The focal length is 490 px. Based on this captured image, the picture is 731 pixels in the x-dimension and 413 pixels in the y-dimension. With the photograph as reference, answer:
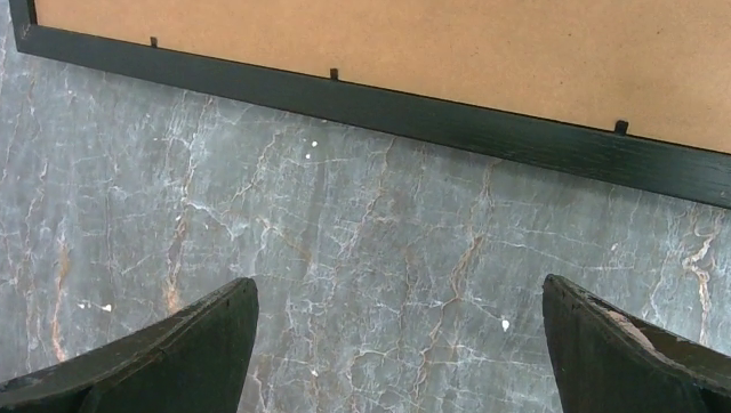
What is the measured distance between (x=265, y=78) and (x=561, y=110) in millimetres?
145

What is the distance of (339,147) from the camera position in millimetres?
257

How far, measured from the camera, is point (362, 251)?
0.251 meters

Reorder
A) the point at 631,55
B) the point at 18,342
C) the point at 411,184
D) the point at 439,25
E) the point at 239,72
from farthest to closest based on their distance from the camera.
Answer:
the point at 18,342
the point at 239,72
the point at 411,184
the point at 439,25
the point at 631,55

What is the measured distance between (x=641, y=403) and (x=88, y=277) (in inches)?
13.56

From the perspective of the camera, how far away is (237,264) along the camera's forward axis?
0.285m

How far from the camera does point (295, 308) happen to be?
26.8 cm

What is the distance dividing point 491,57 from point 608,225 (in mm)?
87

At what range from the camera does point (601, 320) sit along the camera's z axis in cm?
10.2

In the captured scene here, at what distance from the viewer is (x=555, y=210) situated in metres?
0.210

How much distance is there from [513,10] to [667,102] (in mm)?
71

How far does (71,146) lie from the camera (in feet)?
1.130

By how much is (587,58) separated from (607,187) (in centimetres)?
5.3

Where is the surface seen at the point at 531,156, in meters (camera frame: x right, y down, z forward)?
(0.070, -0.021, 0.203)

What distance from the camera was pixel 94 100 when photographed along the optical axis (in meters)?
0.335

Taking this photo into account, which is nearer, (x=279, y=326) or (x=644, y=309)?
(x=644, y=309)

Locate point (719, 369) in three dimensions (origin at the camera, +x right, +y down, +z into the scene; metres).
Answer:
(0.058, 0.027, 0.075)

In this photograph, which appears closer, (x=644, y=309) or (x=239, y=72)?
(x=644, y=309)

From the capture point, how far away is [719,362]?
0.079m

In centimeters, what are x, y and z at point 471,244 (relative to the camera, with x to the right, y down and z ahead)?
(4.9, 1.8, 22.6)

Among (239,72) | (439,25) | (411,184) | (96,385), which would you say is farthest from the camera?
(239,72)

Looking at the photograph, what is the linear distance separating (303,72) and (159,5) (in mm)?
102
